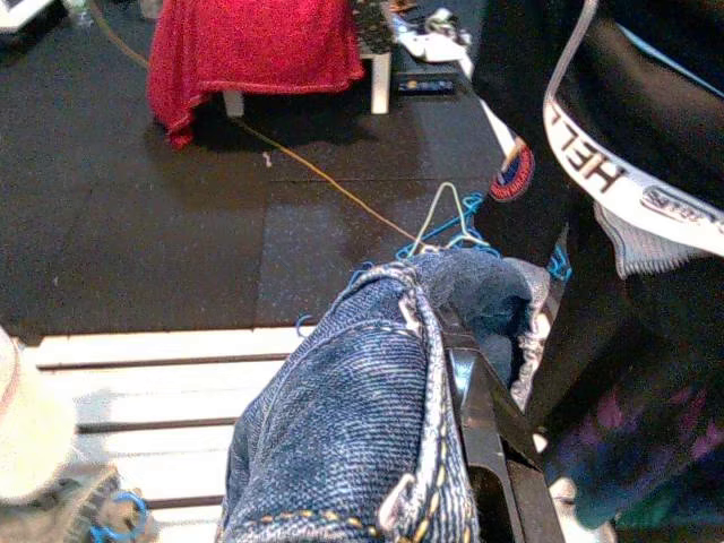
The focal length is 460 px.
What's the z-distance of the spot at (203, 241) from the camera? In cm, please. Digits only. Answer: 103.6
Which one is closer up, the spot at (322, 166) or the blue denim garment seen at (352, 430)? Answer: blue denim garment seen at (352, 430)
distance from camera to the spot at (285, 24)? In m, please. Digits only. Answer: 1.027
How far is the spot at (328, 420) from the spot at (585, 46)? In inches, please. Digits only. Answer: 10.8
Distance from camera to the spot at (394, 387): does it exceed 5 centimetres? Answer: Yep.
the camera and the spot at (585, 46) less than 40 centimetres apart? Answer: Yep.
